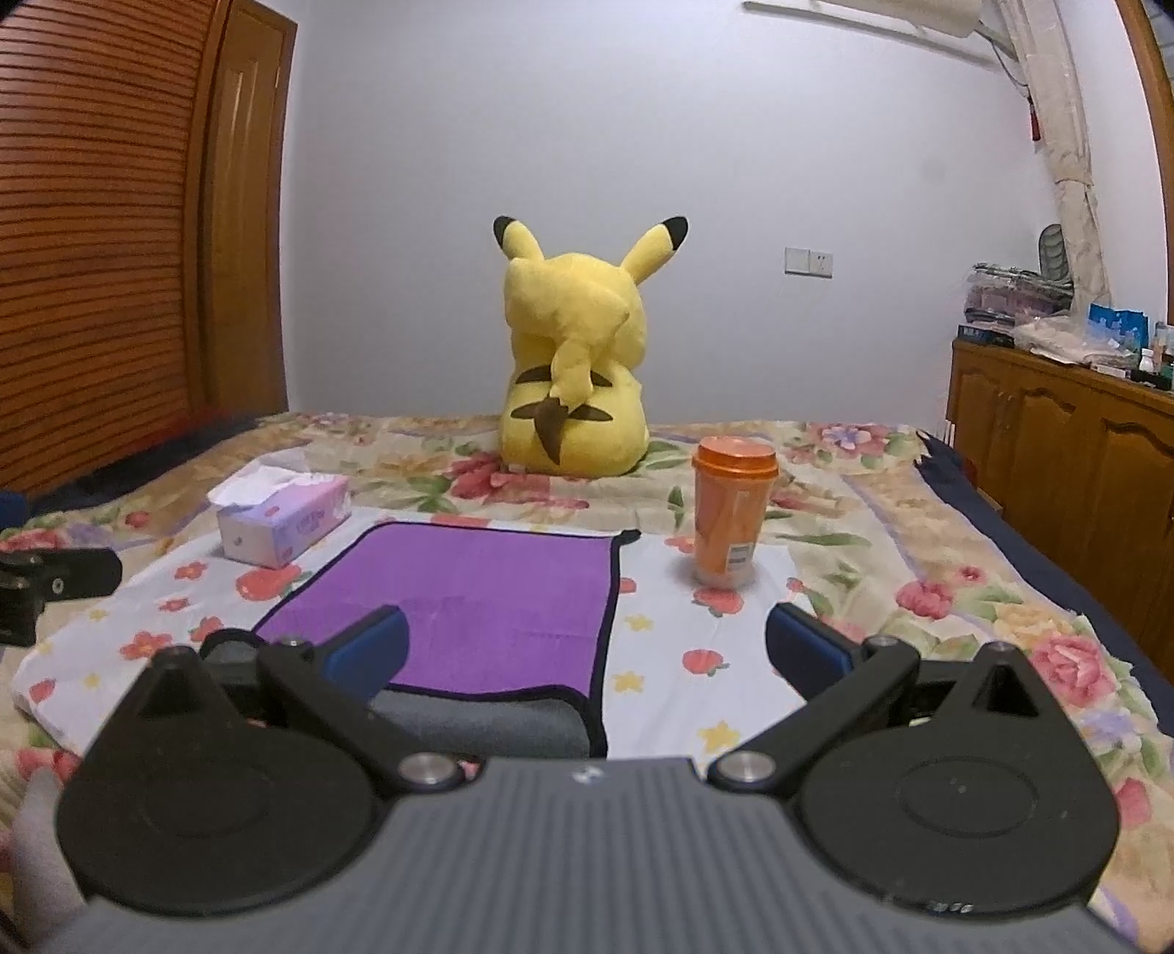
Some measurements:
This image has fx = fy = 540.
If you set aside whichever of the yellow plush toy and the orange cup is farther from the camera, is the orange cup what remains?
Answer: yes
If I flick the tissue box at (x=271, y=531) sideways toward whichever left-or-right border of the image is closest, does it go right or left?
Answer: left
